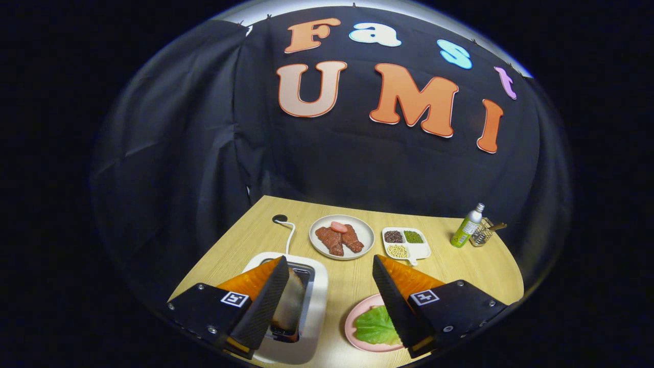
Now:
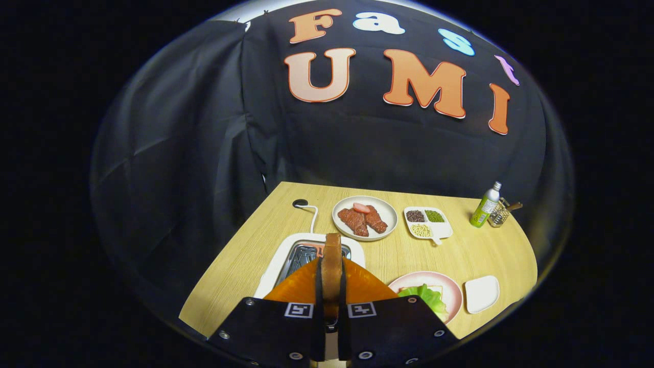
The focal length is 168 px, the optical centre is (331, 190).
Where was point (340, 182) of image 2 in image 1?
[322, 198]
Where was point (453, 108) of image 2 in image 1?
[441, 126]
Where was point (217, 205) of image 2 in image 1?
[200, 213]
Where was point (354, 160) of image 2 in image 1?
[337, 177]
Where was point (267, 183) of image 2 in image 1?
[251, 195]
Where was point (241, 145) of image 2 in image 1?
[227, 155]
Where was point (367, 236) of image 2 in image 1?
[341, 255]
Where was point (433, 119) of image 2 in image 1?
[418, 138]
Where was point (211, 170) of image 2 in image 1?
[196, 178]
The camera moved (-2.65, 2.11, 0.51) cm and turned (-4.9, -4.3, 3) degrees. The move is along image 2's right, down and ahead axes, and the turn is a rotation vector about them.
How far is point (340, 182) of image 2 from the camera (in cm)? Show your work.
Match in image 1: (322, 198)
Lens distortion: small
Without the rotation = (322, 198) rotated by (4.9, 4.3, -3) degrees = (335, 184)
Shift in x = 335 - 340 = -5 px, too small to triangulate
Depth ≈ 81.5 cm
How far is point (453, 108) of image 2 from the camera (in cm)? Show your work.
Match in image 1: (441, 126)
Lens distortion: too large to triangulate
Depth ≈ 45.1 cm
